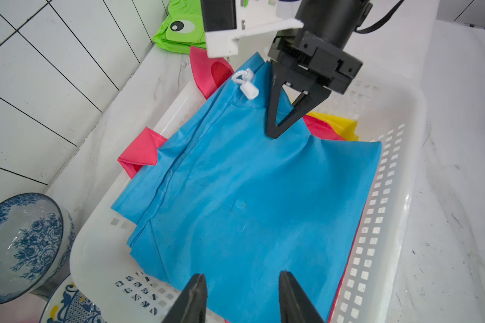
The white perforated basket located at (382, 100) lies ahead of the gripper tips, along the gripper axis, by 211 millimetres.
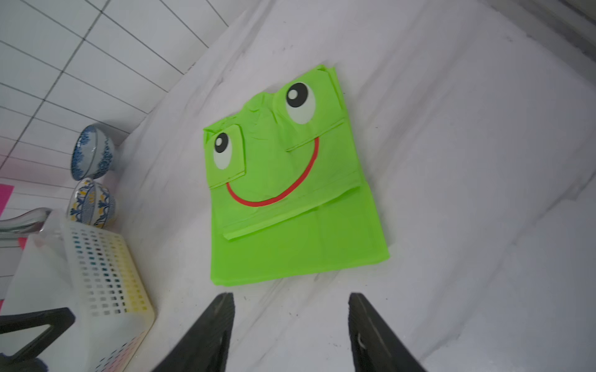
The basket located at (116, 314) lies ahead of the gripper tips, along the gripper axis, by 125 millimetres.
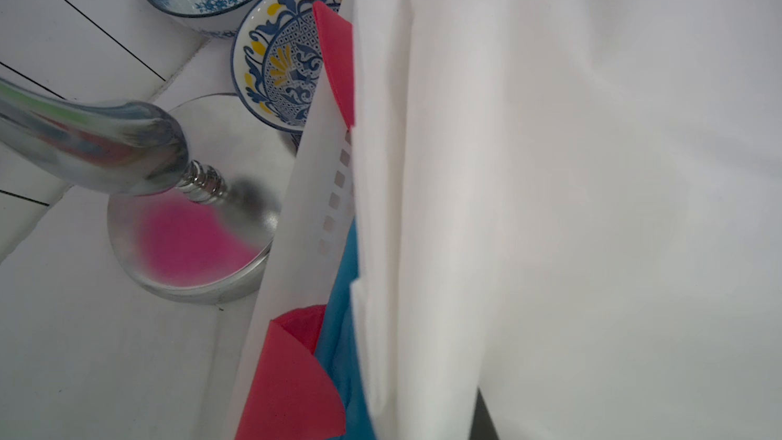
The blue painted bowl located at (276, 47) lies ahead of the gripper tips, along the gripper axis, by 216 millimetres.
